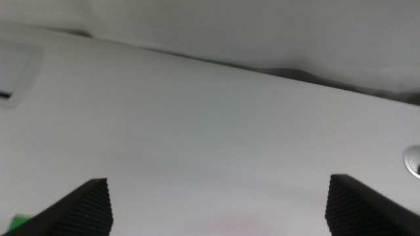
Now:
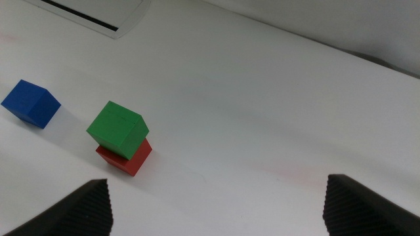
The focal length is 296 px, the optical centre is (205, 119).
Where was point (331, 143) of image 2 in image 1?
[270, 180]
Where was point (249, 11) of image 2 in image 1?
[158, 45]
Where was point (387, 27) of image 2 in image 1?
[302, 47]
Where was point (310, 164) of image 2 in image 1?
[253, 210]
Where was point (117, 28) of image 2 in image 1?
[9, 95]
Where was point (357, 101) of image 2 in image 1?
[286, 127]
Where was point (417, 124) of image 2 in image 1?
[346, 138]
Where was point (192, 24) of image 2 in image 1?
[99, 71]
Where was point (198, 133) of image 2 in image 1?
[131, 205]
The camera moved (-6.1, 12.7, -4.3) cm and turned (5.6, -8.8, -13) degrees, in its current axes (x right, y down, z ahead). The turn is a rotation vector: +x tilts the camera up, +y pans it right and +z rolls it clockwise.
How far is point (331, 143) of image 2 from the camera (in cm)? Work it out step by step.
Match in image 1: (270, 180)
Lens distortion: small
Without the rotation = (270, 180) rotated by (-5.6, 8.8, 13) degrees = (302, 234)
Disparity in y = 234 - 143 = 91 px
Pixels from centre = 234 - 119 = 115 px
Depth = (focal length * move down - pixels from centre * move ahead) / disparity = (296 * 12.7 - 115 * (-4.3)) / 91 = (3759.2 - (-494.5)) / 91 = 4253.7 / 91 = 46.7 cm
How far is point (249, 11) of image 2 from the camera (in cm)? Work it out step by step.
Match in image 1: (158, 45)
Lens distortion: small
Without the rotation = (158, 45) rotated by (-5.6, 8.8, 13) degrees = (218, 72)
Disparity in y = 72 - 11 = 61 px
Pixels from centre = 72 - 119 = -47 px
Depth = (focal length * move down - pixels from centre * move ahead) / disparity = (296 * 12.7 - (-47) * (-4.3)) / 61 = (3759.2 - 202.1) / 61 = 3557.1 / 61 = 58.3 cm
